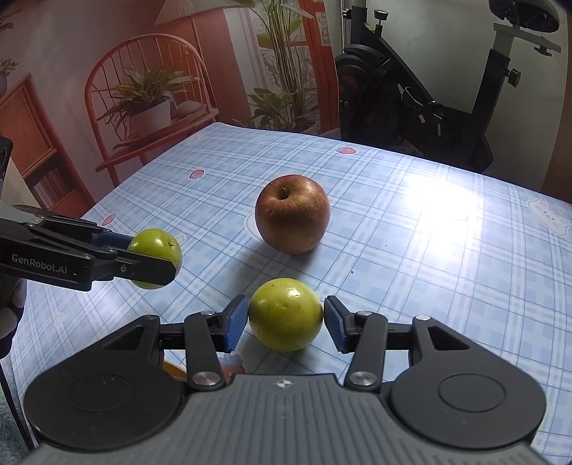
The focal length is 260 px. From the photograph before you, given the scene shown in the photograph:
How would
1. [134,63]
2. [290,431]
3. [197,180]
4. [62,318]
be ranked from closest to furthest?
[290,431], [62,318], [197,180], [134,63]

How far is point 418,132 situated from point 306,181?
86.5cm

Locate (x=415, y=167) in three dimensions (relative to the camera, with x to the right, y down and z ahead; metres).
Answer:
(0.166, -0.085, 0.299)

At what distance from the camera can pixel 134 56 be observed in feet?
1.92

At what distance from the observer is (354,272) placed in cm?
20.8

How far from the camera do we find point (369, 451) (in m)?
0.03

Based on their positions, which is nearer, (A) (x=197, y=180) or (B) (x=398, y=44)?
(A) (x=197, y=180)

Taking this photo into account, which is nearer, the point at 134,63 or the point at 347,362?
the point at 347,362

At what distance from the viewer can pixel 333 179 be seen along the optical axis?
308mm

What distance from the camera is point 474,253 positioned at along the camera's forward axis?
19.0 cm

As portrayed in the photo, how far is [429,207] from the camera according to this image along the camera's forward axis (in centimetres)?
24.3

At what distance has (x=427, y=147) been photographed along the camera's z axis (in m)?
0.84

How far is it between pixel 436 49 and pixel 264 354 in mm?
1272

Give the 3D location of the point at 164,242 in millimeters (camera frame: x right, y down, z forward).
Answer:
(-89, 6, 185)

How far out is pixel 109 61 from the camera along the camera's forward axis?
549 mm

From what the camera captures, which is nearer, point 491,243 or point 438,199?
point 491,243

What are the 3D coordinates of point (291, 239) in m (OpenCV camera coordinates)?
(0.006, 0.003, 0.202)

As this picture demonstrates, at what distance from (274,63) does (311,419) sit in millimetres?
1013

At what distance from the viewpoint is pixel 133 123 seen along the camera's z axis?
0.71 m

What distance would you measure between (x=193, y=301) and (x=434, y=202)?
25.5 cm

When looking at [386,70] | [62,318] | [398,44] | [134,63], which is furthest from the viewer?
[398,44]

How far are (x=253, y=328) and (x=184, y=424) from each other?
101 mm

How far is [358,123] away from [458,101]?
48.8 centimetres
